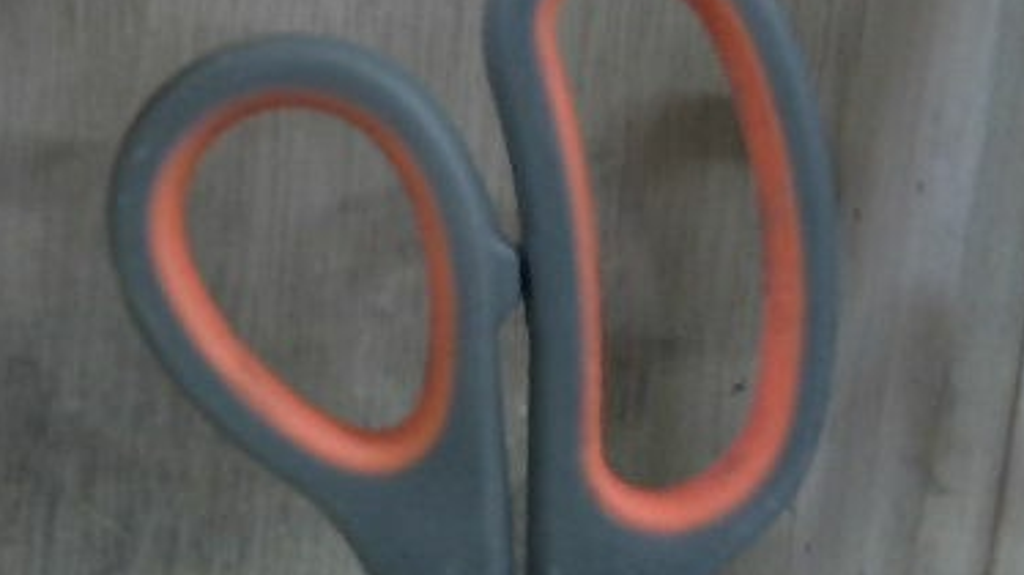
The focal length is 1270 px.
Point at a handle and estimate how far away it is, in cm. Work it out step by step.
Location: (622, 551)
Edge pixels: (531, 369), (832, 349)
Size in pixels = √((832 - 531)² + (369 - 349)²) = 302 px
Actual size ≈ 3.6 cm
Depth = focal length · actual size / size in pixels = 1270 · 3.6 / 302 = 15.1 cm
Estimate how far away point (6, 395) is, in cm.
17.7
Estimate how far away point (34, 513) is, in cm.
17.9
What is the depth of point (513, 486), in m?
0.172
